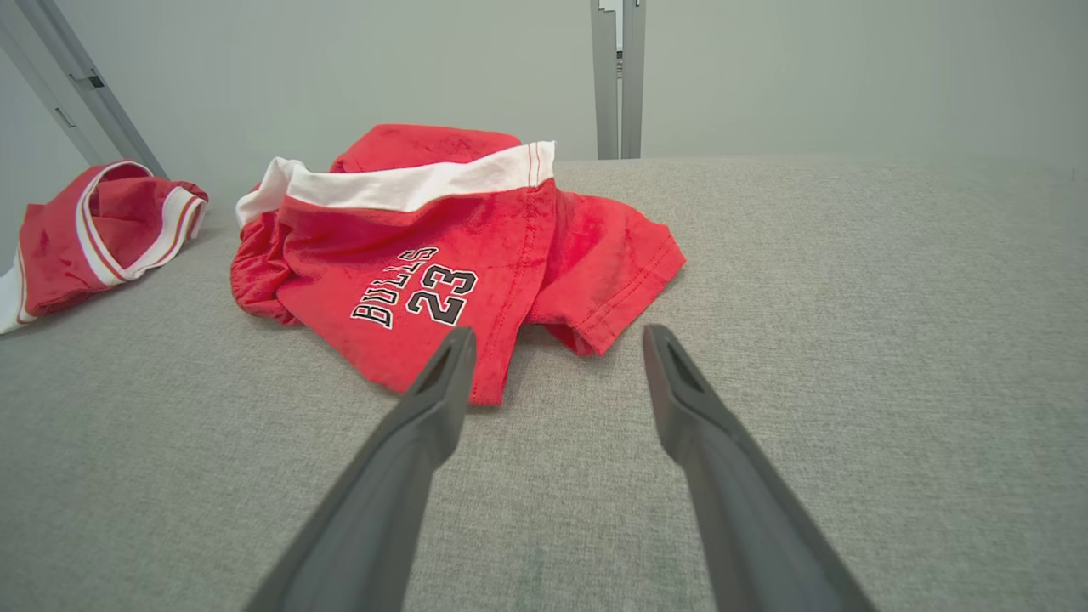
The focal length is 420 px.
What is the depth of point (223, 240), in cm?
38.1
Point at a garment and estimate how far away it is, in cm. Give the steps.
Location: (417, 243)
Edge pixels: (241, 228), (655, 296)
Apparent size = sqrt((655 - 241)^2 + (296 - 228)^2) = 420 px
Physical size: about 27.7 cm
Distance = focal length * physical size / apparent size = 420 * 27.7 / 420 = 27.7 cm
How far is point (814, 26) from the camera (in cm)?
57.4
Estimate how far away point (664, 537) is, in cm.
15.7
